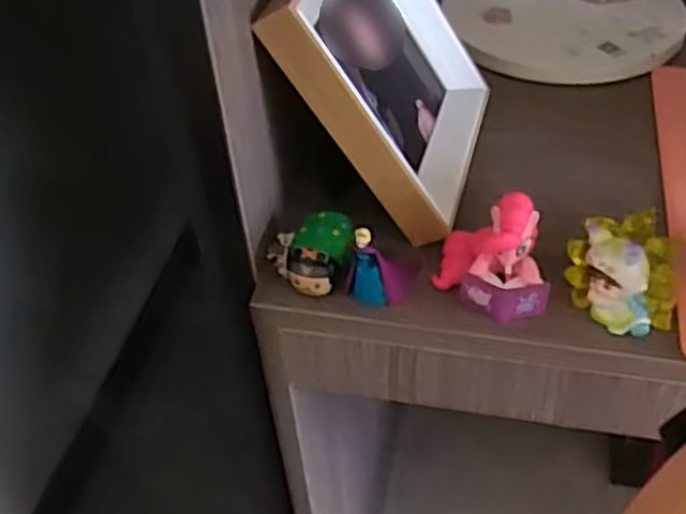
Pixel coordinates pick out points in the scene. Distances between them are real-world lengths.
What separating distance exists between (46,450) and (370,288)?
81.5cm

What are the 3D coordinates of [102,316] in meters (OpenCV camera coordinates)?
(-0.357, 0.088, 1.157)

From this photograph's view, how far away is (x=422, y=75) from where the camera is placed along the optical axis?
0.573 meters

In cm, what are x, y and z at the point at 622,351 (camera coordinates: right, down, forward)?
(16.3, 5.5, 45.0)

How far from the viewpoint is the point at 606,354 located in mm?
452

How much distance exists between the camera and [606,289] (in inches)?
17.31

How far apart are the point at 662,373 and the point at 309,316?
212 millimetres

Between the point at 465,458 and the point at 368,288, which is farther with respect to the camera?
the point at 465,458

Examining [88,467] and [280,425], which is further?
[88,467]

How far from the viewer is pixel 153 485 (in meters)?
1.171

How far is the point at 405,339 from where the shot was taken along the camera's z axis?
1.581ft

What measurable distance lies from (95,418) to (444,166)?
864 millimetres

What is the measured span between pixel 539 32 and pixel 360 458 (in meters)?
0.493

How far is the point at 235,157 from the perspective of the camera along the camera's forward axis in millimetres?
429

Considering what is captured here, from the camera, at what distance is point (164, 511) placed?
3.831 feet

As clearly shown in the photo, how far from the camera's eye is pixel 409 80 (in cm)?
55.0

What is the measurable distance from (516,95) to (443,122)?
82mm

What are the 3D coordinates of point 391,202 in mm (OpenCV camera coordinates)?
(31, -34, 483)

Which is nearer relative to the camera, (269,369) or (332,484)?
(269,369)

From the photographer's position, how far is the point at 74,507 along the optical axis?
3.840 ft

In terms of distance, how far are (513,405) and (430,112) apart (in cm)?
21.4

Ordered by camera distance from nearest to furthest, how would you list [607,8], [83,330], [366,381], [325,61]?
1. [325,61]
2. [366,381]
3. [607,8]
4. [83,330]

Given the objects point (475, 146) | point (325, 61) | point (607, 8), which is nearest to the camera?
point (325, 61)
